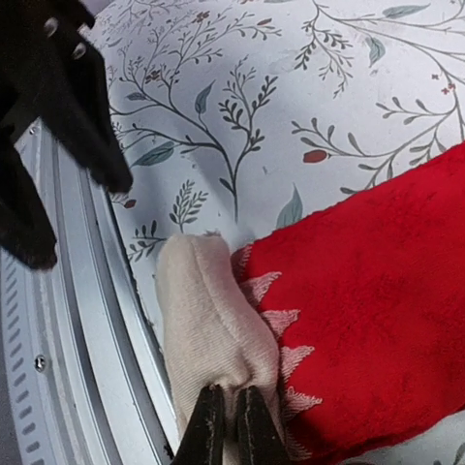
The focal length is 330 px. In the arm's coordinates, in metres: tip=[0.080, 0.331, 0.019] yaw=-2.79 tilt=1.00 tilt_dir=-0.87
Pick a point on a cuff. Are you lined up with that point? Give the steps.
Cuff: pixel (206, 320)
Spot straight below the gripper: (231, 399)
Offset right in the picture ≈ -0.001 m
Offset up in the picture ≈ 0.024 m
Picture right, in the arm's axes = (cos(yaw), sin(yaw)) = (cos(-2.79), sin(-2.79)) = (-0.939, -0.344)
Picture up, in the arm's axes = (-sin(yaw), cos(yaw)) = (0.344, -0.939)
Move = offset right × picture right + offset up × picture up = -0.001 × (-0.939, -0.344) + 0.024 × (0.344, -0.939) = (0.009, -0.022) m
New position = tip + move = (0.080, 0.331) + (0.009, -0.022) = (0.089, 0.309) m
Length of the move = √(0.009² + (-0.022)²) = 0.024 m
Lined up (within 0.02 m)? 0.024 ≥ 0.02, so no
